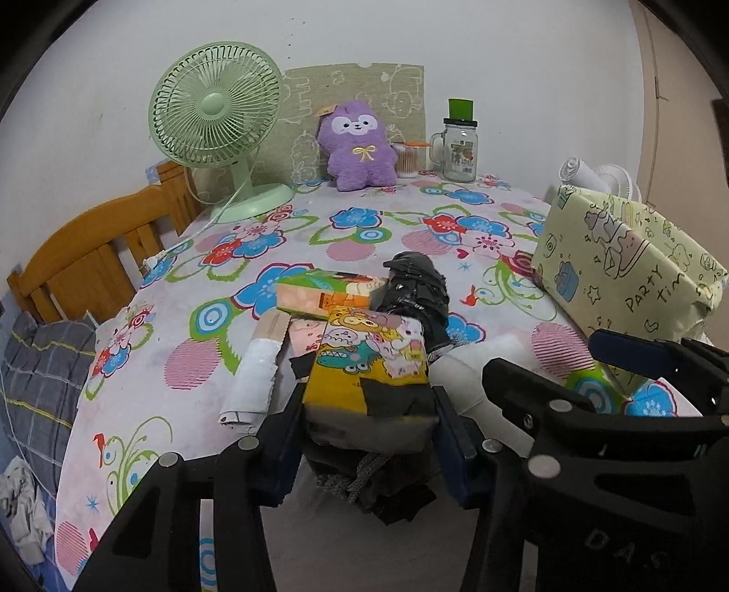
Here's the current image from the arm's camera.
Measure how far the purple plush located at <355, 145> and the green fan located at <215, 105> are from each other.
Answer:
approx 27.0 centimeters
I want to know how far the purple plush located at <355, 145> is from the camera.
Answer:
It's 45.5 centimeters away.
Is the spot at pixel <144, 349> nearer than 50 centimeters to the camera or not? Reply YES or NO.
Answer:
YES.
